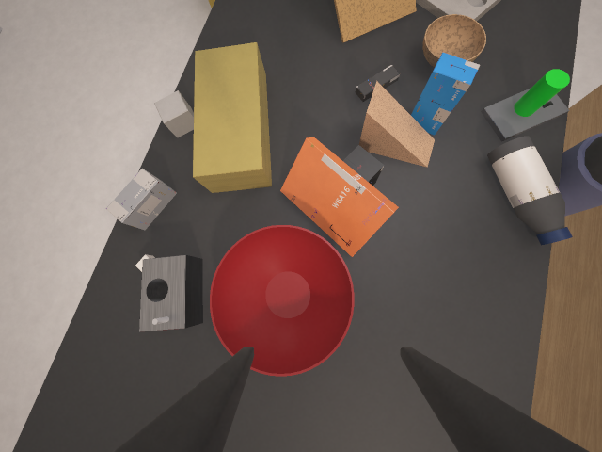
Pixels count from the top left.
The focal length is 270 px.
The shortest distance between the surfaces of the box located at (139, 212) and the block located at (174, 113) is 7.5 cm.
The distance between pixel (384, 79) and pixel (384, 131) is 12.4 cm.
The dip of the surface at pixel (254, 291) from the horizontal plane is 42°.
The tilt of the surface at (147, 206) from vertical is 0°.
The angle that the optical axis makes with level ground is 76°.
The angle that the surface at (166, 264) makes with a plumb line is 90°.
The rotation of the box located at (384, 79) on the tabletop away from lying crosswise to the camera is 32°.
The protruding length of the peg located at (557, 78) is 5.7 cm.
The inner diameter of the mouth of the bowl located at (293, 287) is 15.9 cm.
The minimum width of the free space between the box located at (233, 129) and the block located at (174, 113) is 1.9 cm.
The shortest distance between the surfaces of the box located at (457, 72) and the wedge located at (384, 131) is 0.7 cm.
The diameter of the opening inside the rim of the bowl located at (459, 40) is 8.0 cm.
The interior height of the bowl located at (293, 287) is 6.2 cm.
